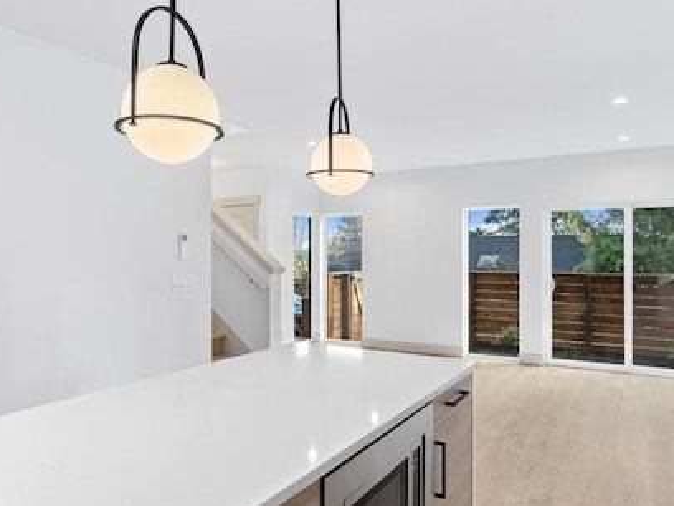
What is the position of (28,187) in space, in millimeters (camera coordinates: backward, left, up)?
(-2816, 1650, 349)

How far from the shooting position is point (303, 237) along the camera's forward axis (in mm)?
7953

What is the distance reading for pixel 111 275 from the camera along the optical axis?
325 cm

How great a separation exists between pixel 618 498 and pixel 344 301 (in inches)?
211

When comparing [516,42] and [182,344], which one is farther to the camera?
[182,344]

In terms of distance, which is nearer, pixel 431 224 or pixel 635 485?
pixel 635 485

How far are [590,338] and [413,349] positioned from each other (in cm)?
211

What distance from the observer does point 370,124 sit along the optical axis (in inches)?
195

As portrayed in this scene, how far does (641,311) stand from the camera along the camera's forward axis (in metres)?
6.36

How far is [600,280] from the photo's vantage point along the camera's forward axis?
655 centimetres

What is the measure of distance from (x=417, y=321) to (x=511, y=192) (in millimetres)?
2037

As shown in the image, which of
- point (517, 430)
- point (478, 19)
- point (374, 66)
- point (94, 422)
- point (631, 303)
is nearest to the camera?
point (94, 422)

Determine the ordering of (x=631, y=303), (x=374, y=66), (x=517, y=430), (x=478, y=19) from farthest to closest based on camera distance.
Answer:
(x=631, y=303)
(x=517, y=430)
(x=374, y=66)
(x=478, y=19)

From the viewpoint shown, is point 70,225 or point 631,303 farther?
point 631,303

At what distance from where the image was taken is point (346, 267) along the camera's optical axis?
8160mm

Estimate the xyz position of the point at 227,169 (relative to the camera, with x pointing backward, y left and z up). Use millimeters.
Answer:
(-7161, 1462, 1094)

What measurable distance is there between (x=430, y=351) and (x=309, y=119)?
153 inches

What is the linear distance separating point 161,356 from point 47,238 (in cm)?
110

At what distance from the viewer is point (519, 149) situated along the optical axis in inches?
245

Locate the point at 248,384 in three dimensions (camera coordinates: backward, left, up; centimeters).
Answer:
(-191, 32, -47)

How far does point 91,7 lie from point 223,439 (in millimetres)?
2222

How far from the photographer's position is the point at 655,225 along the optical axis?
6.31 meters

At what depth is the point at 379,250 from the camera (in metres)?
7.79
